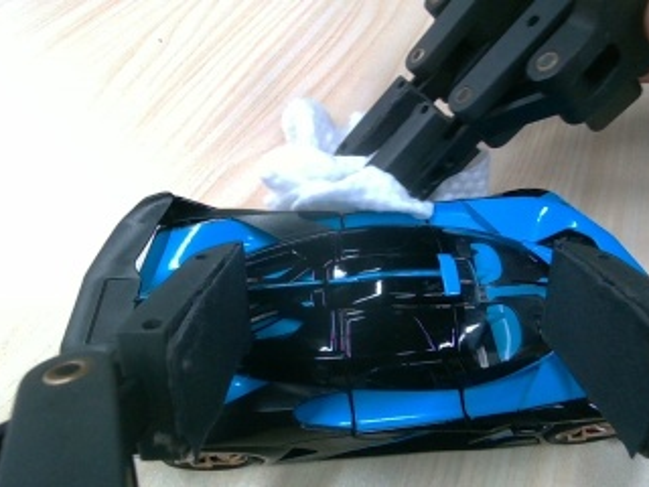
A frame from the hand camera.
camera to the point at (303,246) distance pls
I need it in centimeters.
10.6 centimeters
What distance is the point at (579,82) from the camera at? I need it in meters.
0.097 meters
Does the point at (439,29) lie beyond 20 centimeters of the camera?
nope
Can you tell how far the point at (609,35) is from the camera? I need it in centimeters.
9.0 centimeters
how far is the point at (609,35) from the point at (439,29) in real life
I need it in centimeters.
5.4 centimeters
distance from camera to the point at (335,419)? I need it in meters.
0.094 meters
